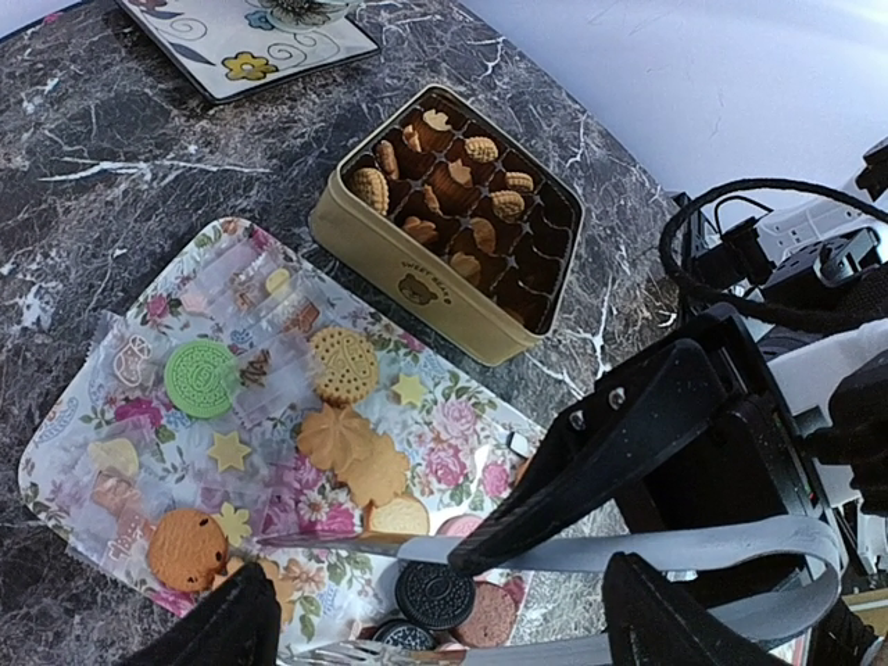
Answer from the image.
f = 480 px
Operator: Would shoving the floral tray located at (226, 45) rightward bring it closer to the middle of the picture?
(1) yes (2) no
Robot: 1
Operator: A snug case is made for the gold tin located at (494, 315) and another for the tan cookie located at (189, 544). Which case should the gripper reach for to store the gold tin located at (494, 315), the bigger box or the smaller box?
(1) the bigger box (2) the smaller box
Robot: 1
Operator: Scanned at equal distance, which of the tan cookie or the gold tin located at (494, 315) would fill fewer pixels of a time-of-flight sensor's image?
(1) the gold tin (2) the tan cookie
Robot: 2
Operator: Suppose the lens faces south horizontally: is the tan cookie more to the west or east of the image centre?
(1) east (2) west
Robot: 1
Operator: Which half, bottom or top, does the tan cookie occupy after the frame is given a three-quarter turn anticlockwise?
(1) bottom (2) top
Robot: 2
